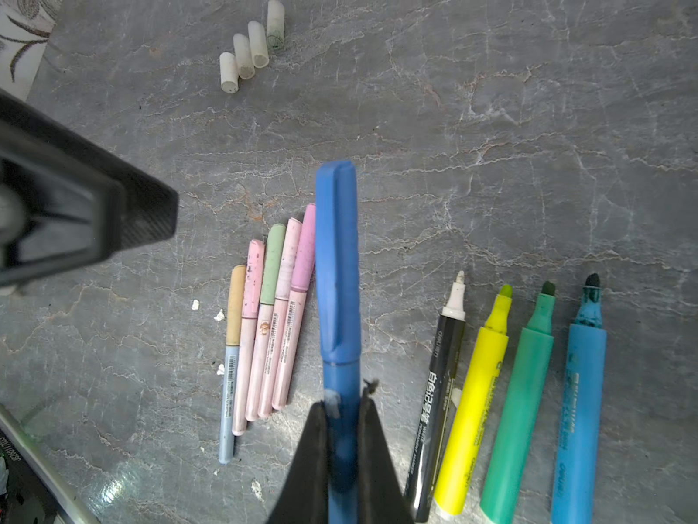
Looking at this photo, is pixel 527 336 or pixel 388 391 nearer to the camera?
pixel 527 336

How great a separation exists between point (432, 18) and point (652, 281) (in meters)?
0.211

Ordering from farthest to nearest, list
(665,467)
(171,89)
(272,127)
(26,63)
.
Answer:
(26,63) > (171,89) > (272,127) > (665,467)

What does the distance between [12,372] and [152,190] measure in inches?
17.86

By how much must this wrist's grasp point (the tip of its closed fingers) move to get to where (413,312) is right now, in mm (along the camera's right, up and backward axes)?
(45, 17, -100)

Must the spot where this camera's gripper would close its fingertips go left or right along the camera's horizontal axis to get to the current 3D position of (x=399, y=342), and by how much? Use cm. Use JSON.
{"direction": "right", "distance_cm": 3.6}

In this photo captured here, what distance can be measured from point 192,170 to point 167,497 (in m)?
0.268

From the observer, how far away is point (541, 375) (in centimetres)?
15.7

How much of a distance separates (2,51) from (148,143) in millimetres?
374

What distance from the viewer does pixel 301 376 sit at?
217 millimetres

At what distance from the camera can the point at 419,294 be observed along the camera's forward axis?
0.196 m

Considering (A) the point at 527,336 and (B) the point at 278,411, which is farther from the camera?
(B) the point at 278,411

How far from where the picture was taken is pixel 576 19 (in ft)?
0.603

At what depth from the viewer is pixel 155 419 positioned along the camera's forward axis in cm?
26.0

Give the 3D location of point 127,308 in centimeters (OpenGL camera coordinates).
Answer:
(-22.2, -4.3, -29.2)

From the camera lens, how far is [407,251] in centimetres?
20.2

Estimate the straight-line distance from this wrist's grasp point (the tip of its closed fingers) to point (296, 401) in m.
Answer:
0.133

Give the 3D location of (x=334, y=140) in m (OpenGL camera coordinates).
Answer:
(-0.011, 0.091, -0.233)

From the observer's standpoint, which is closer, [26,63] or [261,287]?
[261,287]

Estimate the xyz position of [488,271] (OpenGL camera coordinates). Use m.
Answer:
(0.085, -0.005, -0.184)

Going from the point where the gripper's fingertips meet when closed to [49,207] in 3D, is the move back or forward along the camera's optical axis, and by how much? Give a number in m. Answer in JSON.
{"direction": "back", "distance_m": 0.042}

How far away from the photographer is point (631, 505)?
0.149 metres

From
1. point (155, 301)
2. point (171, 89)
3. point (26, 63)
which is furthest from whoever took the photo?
point (26, 63)

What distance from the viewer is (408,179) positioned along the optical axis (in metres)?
0.208

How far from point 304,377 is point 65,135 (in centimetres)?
18.2

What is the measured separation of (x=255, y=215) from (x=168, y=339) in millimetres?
134

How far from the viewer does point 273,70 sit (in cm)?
26.5
